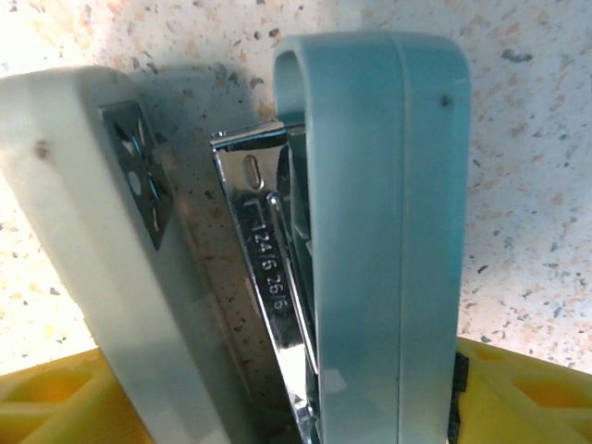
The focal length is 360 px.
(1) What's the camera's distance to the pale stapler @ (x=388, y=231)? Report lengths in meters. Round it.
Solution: around 0.06 meters
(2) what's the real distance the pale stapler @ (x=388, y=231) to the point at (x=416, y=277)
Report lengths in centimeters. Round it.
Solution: around 1 centimeter
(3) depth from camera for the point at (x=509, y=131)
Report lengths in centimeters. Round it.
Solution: around 9 centimeters
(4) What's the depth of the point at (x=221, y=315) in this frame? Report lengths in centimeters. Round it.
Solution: around 10 centimeters
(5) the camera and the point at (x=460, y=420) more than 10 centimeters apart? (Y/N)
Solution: N
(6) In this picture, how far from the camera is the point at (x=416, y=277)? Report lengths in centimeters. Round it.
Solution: around 6 centimeters
